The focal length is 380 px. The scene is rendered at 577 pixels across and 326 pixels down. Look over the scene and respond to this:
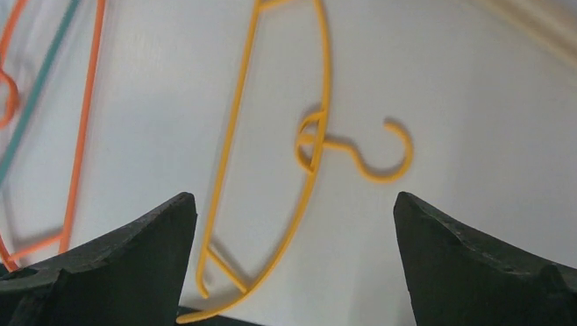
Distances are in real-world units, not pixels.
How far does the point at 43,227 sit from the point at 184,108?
18.8 centimetres

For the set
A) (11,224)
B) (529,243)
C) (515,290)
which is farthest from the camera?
(11,224)

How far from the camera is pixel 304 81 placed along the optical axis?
380 millimetres

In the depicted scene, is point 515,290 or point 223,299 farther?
point 223,299

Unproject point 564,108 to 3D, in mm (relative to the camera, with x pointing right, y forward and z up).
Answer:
(272, 360, 54)

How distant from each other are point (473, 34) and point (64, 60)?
42.4cm

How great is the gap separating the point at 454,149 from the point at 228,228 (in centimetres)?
23.5

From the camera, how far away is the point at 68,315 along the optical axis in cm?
6.8

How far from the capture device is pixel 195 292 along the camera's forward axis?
37.4 cm

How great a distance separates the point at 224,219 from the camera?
1.237ft

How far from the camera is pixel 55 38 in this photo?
40.3cm

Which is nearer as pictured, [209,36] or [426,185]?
[426,185]

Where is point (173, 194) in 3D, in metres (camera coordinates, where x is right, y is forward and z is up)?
(-0.115, 0.383, -0.031)

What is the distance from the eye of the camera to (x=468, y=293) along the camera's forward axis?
0.09 meters

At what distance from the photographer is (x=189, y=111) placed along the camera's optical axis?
387 mm

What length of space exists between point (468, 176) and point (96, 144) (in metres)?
0.38

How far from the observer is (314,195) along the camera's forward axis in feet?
1.22

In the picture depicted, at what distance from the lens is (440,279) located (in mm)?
102

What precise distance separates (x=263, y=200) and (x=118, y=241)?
0.28 metres

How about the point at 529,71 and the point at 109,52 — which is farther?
the point at 109,52

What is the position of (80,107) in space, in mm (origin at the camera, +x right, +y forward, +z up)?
(-216, 396, 58)

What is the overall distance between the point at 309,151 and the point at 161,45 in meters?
0.19

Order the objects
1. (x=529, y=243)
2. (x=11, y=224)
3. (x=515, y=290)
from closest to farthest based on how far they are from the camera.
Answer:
(x=515, y=290)
(x=529, y=243)
(x=11, y=224)
